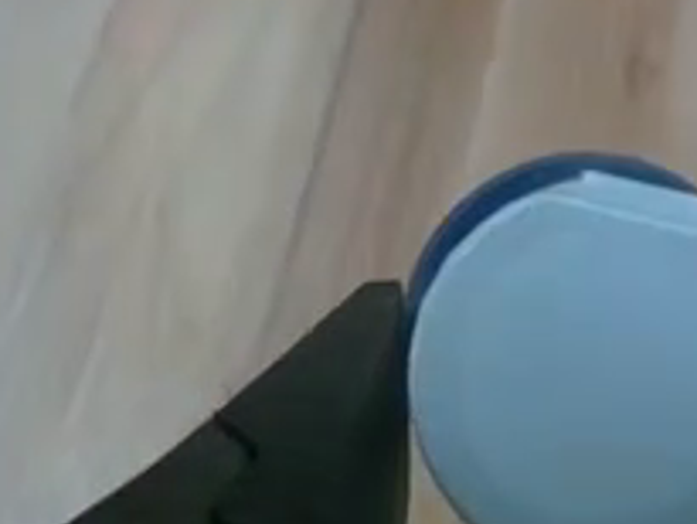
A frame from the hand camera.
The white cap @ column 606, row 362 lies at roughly 3.0 inches from the camera.
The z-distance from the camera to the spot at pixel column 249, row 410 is 3.1 inches.
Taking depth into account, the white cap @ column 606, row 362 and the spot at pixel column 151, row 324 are 6.6 inches apart.
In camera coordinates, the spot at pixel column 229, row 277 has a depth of 9.4 inches.
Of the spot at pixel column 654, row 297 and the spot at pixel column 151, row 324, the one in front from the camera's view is the spot at pixel column 654, row 297.
